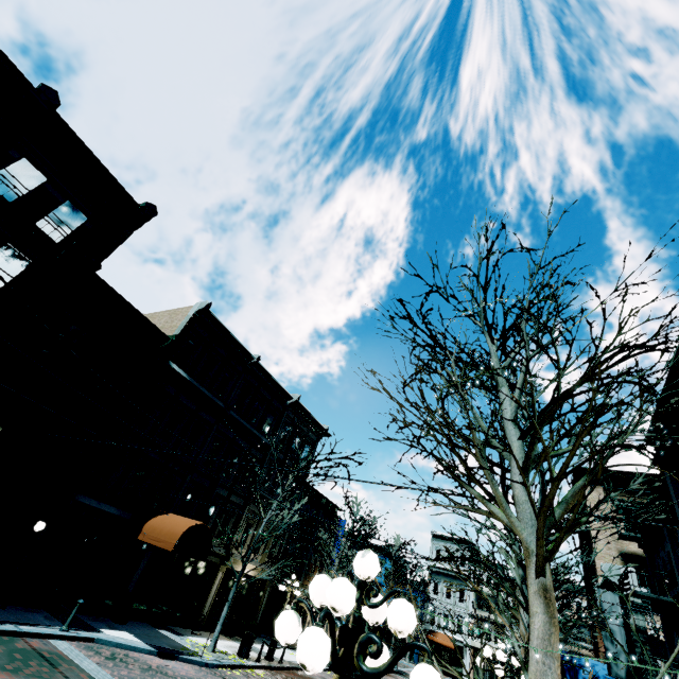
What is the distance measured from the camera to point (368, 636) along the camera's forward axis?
2.76 meters

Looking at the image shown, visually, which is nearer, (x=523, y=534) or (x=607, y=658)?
(x=523, y=534)

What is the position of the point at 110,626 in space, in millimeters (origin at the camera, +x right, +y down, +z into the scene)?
(-9197, 11544, 13656)

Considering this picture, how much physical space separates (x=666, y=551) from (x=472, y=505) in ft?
44.6

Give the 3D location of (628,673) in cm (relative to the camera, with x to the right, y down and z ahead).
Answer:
(1116, 1288, 1311)

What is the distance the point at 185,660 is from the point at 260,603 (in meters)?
10.2

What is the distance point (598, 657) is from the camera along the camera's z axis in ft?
76.0

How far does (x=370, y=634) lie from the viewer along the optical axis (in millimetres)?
2768

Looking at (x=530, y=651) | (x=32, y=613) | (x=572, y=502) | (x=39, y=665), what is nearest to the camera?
(x=530, y=651)

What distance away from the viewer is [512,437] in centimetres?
498

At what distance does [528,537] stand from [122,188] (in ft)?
62.4

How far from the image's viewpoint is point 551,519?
416 cm

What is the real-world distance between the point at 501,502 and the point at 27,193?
1820 cm

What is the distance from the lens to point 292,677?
53.2 ft

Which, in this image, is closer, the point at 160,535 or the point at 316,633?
the point at 316,633

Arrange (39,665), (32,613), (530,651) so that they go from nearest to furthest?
(530,651)
(39,665)
(32,613)

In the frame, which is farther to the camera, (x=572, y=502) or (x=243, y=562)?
(x=243, y=562)

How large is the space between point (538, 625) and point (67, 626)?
1514cm

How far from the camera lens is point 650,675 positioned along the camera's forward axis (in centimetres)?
262

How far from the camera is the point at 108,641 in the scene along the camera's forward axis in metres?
12.0

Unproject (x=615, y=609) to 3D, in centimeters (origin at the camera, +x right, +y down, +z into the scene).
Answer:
(1164, 1138, 1430)

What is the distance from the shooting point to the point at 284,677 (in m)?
15.8

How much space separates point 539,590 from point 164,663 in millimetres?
14866
